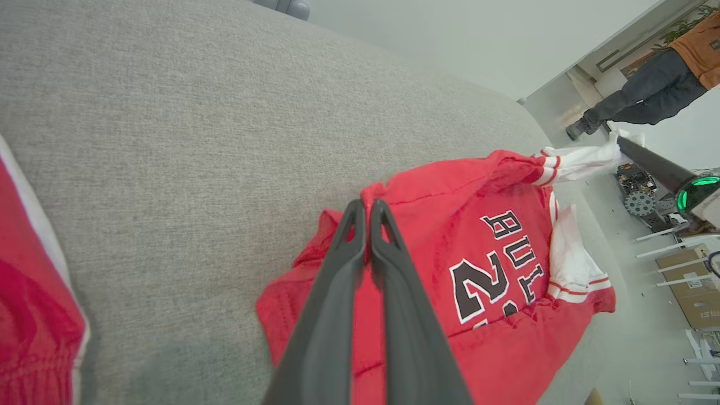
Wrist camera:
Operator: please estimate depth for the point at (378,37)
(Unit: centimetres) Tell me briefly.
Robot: The point at (378,37) sits about 66.5 cm away.
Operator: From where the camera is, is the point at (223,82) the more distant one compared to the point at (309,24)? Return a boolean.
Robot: False
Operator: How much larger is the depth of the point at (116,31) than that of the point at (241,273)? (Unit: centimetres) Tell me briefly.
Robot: By about 2.3 cm.
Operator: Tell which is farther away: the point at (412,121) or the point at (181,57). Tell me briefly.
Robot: The point at (412,121) is farther.
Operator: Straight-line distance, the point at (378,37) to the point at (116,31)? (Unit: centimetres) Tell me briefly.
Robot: Somewhere around 60.5 cm.
